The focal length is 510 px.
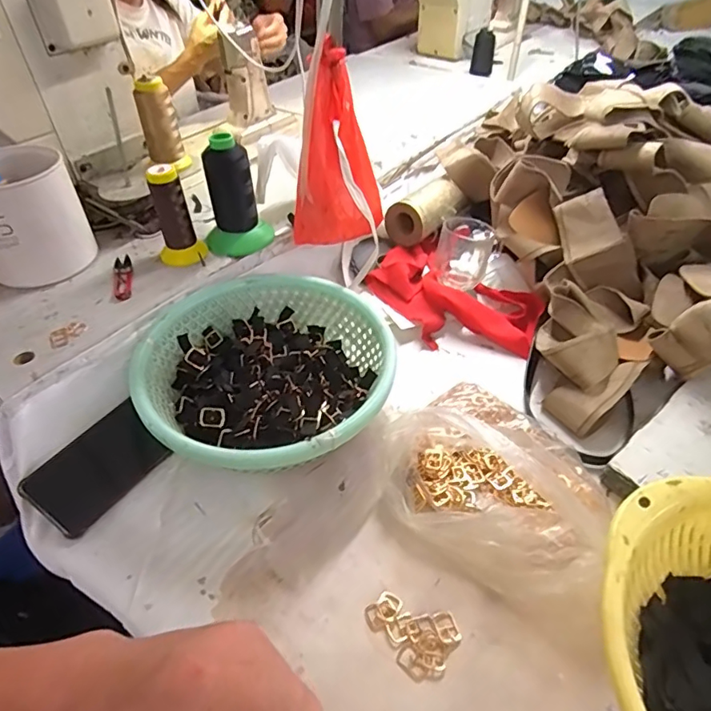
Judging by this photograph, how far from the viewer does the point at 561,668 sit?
0.402 metres

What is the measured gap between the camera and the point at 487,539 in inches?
17.88

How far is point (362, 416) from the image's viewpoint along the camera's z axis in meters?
0.478

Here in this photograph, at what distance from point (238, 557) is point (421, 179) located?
0.707m

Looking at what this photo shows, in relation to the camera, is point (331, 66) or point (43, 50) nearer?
point (331, 66)

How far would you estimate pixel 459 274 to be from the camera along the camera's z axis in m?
0.732

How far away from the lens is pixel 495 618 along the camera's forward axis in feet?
1.410

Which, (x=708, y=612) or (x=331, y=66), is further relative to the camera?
(x=331, y=66)

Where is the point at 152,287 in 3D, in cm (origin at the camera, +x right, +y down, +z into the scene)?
(-24.8, -8.3, 63.0)

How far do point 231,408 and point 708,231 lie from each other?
0.587 meters

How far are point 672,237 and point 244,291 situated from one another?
52.9cm

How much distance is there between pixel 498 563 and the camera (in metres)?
0.446

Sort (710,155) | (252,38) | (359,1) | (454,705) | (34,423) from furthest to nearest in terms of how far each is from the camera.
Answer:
1. (359,1)
2. (252,38)
3. (710,155)
4. (34,423)
5. (454,705)

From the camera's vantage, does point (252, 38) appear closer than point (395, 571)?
No

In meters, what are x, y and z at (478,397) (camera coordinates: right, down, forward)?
(0.139, 0.047, 0.581)

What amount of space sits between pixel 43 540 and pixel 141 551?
10.5 cm

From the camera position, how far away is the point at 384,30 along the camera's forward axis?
214.7 cm

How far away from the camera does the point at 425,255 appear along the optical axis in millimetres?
759

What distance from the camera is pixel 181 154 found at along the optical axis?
2.460ft

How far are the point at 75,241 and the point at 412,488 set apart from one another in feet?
1.714

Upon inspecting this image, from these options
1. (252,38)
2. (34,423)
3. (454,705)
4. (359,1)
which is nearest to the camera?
(454,705)

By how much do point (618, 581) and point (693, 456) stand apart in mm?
232

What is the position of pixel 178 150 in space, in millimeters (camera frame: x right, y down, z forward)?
(-254, -295, 739)
